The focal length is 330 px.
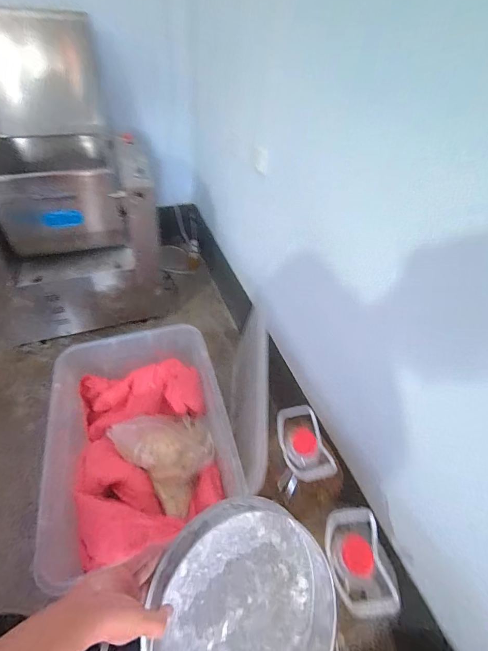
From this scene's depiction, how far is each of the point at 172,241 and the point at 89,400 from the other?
4.237 feet

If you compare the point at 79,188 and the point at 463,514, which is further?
the point at 79,188

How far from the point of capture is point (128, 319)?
180.3 cm

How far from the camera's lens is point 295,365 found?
1393 millimetres

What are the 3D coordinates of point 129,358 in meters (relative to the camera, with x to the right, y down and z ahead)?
(-0.450, 0.113, 1.299)

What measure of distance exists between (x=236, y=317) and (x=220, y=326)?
194mm

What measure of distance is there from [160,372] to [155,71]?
1.389 metres

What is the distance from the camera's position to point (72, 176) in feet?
4.155

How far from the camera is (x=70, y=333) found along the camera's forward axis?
1750mm

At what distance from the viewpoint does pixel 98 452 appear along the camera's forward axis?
111.7 cm

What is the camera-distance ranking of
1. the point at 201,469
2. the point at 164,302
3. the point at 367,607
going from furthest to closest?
the point at 164,302, the point at 201,469, the point at 367,607

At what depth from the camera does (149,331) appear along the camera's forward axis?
4.234 feet

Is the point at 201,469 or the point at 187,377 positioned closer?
the point at 201,469

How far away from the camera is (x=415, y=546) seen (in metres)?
0.966

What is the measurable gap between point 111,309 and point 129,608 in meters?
1.467

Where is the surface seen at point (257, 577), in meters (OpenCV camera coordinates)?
(0.022, 0.424, 0.639)

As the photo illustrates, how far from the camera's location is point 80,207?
139.5 centimetres

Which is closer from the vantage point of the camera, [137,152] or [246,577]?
[246,577]

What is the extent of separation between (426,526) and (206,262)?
1659mm

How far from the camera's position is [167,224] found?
2175mm

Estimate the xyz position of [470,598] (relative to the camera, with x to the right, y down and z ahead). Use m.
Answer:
(0.524, 0.622, 0.884)

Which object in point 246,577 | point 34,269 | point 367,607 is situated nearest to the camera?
point 246,577

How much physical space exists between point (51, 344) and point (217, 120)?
1.405m
